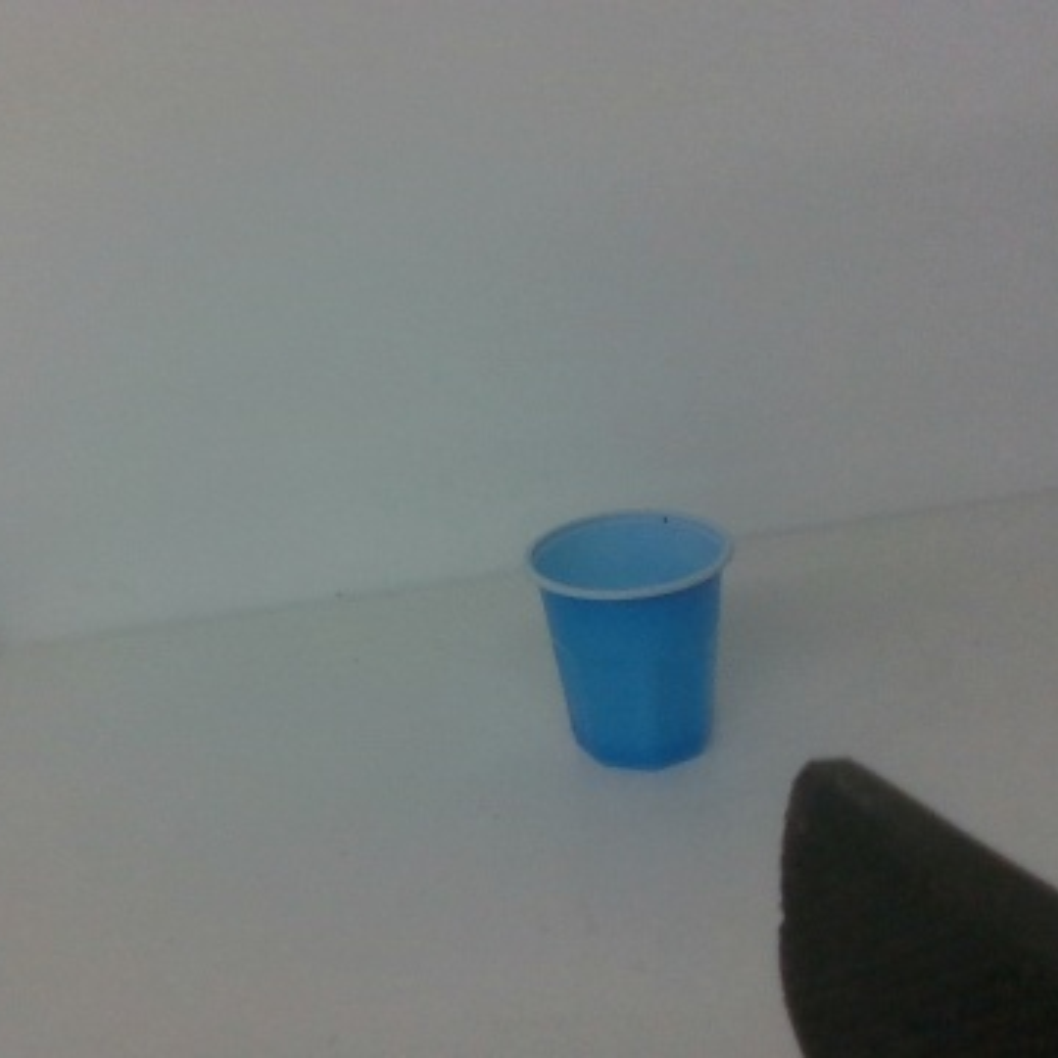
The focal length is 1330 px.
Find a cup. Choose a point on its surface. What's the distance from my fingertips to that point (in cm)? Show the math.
Where the fingertips would meet: pixel (391, 855), depth: about 11.9 cm
Cup: pixel (618, 692), depth: about 46.5 cm
Ahead = object depth - fingertip depth = 46.5 - 11.9 = 34.6 cm
Right of the fingertips: about 9.0 cm
Down from the fingertips: about 2.6 cm
Straight-line distance = sqrt(ahead^2 + right^2 + down^2) = sqrt(34.6^2 + 9.0^2 + 2.6^2) = 35.8 cm
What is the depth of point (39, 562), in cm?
66.2
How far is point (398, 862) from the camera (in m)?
0.457
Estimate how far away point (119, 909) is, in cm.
46.0
